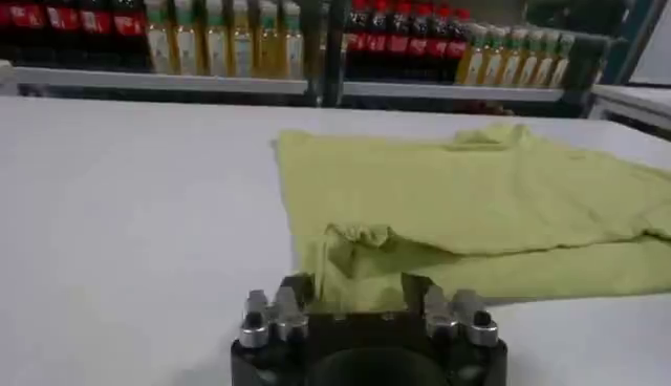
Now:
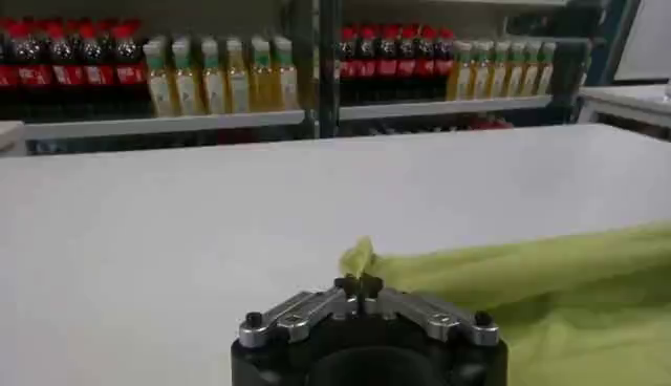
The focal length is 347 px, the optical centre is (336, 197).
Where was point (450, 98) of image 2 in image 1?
[458, 82]
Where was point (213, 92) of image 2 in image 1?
[215, 53]
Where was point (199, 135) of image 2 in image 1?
[198, 97]
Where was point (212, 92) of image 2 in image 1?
[214, 52]
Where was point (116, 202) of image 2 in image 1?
[95, 150]
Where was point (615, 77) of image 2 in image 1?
[631, 78]
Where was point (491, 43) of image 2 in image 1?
[507, 29]
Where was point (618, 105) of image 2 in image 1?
[632, 106]
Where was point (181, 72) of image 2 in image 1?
[182, 28]
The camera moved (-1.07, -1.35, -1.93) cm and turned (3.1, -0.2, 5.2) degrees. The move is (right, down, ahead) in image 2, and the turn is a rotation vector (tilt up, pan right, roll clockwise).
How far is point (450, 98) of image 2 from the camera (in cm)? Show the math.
Same point in image 1: (458, 82)
Lens distortion: small
Without the rotation = (458, 82) rotated by (-3.1, 0.2, -5.2) degrees = (447, 92)
Shift in y = 92 − 98 = -6 px, too small to triangulate
Estimated depth ≈ 124.1 cm
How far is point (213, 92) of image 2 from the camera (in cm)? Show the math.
Same point in image 1: (215, 53)
Lens distortion: small
Without the rotation = (215, 53) rotated by (-3.1, 0.2, -5.2) degrees = (207, 86)
Shift in x = 207 − 213 = -6 px, too small to triangulate
Estimated depth ≈ 99.5 cm
